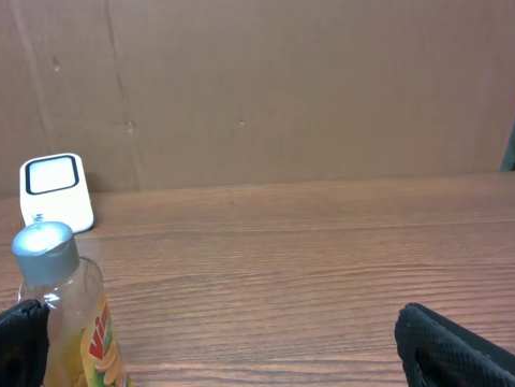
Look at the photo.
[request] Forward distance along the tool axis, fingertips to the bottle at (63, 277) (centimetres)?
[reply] 8.0 cm
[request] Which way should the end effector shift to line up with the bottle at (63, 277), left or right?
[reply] left
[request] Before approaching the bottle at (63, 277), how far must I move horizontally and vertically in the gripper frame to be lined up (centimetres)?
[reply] left by 9.2 cm, down by 5.0 cm
